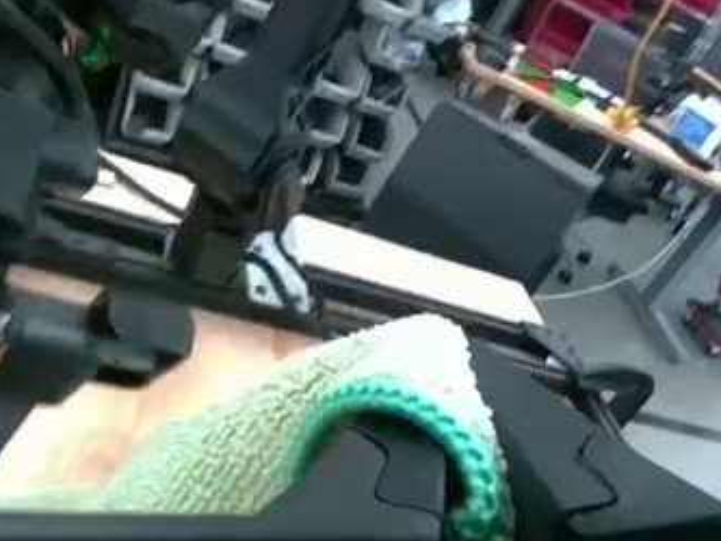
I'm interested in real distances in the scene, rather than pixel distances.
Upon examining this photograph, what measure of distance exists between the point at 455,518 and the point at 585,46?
3.215 m

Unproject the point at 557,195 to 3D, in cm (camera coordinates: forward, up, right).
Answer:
(200.1, 21.6, 56.8)

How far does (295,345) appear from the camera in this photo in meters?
0.542

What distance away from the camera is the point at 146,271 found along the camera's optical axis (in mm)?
505

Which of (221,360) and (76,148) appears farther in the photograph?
(221,360)

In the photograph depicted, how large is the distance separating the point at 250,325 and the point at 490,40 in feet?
6.832

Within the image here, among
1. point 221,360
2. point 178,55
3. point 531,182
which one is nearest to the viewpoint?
point 178,55

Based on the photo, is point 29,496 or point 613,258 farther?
point 613,258

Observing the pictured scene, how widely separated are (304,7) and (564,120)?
199.2cm

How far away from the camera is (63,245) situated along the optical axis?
0.479 metres

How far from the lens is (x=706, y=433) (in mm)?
2581

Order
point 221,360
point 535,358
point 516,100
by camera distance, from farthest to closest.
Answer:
point 516,100
point 535,358
point 221,360

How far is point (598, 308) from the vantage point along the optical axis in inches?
119.98

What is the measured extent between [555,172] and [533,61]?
57.7cm

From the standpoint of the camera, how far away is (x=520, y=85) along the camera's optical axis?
221.1 cm

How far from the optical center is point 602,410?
640 millimetres

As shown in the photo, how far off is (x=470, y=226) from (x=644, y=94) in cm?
123.7

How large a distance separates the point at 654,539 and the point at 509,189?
2.045m

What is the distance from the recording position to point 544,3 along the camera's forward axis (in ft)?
14.783

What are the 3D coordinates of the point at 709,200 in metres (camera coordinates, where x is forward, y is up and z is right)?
(2.949, 0.302, 1.495)

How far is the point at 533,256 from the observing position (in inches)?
79.66

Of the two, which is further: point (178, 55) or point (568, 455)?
point (178, 55)

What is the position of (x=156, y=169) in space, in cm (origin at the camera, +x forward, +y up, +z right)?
(64.3, 9.2, -18.6)
